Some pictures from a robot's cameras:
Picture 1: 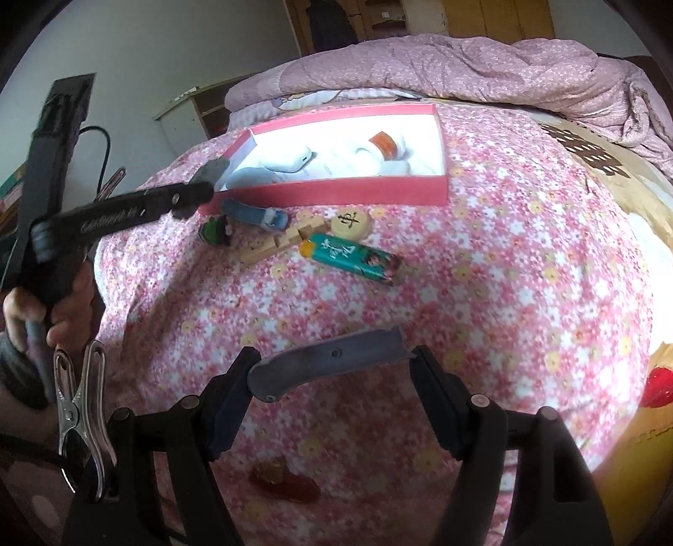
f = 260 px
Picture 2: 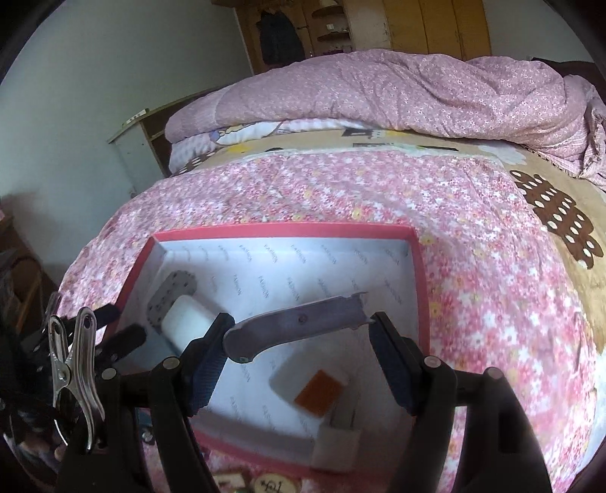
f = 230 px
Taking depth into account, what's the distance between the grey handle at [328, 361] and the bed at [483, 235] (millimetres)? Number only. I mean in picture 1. 152
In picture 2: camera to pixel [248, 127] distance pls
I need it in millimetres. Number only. 621
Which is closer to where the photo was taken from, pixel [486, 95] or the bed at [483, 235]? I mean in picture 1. bed at [483, 235]
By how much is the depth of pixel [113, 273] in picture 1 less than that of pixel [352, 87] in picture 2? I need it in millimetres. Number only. 203
